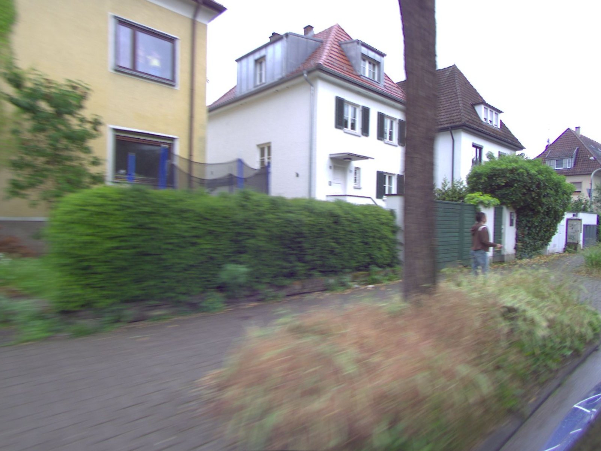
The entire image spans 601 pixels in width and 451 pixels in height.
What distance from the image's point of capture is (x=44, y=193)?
7450mm

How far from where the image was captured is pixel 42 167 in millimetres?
9128

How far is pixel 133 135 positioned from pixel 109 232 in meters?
7.21

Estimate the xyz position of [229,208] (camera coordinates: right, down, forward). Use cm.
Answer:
(-110, -25, 573)

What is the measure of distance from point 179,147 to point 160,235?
744 cm

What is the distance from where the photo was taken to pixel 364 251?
7924 mm

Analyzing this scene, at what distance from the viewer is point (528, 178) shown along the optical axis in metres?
12.3

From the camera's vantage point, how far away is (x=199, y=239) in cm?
533

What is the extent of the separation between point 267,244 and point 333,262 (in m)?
1.75

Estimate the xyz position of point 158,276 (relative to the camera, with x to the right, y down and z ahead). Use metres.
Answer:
(-1.90, 0.66, 4.92)

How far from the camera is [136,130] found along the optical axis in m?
10.7

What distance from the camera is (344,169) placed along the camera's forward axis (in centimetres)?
1689

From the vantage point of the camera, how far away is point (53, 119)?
7.67 metres

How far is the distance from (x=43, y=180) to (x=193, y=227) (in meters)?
6.18

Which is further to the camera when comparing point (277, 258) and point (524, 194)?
point (524, 194)

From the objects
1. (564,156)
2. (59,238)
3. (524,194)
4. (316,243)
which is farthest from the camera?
(564,156)

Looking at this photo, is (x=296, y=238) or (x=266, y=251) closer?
(x=266, y=251)

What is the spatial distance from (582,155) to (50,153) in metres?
58.3

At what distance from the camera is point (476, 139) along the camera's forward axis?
25059mm

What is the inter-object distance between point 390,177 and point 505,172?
7.58m

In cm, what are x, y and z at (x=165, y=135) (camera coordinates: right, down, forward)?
(-414, -266, 1127)

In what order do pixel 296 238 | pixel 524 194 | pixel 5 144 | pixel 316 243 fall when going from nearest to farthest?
pixel 296 238 → pixel 316 243 → pixel 5 144 → pixel 524 194

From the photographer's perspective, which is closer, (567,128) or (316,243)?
(316,243)
